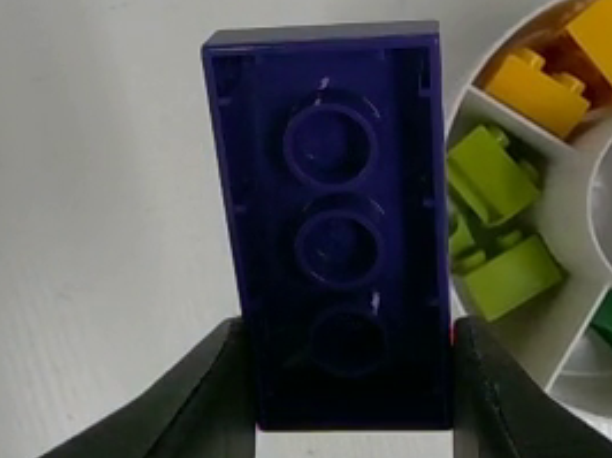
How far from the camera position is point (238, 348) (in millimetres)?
131

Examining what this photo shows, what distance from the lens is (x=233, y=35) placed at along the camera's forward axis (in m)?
0.126

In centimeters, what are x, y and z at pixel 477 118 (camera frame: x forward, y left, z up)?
(31.3, -6.0, 3.9)

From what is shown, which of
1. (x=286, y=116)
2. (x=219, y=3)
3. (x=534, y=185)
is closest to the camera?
(x=286, y=116)

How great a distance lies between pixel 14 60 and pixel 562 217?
0.229 meters

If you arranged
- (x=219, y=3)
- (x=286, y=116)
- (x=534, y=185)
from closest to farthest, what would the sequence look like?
(x=286, y=116) → (x=534, y=185) → (x=219, y=3)

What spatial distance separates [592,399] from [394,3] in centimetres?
18.0

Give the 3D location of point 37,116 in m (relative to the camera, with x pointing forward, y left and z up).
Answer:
(0.380, 0.108, 0.046)

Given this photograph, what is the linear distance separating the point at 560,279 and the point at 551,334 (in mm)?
24

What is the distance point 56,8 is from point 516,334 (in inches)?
8.86

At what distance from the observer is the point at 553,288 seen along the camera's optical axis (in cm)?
32.7

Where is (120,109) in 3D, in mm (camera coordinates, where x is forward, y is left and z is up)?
(380, 75, 49)

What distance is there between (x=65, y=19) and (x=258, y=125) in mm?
278

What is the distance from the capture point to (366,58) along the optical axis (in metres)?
0.120

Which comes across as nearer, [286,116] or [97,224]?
[286,116]

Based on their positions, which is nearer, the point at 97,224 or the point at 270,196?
the point at 270,196

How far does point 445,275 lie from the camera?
13.0cm

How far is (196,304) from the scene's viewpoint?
38.4cm

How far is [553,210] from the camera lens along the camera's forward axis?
0.983 feet

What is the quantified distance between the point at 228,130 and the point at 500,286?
0.215m

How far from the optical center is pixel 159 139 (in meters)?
0.381

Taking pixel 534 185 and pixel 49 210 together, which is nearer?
pixel 534 185

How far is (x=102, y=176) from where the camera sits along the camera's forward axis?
0.381 m
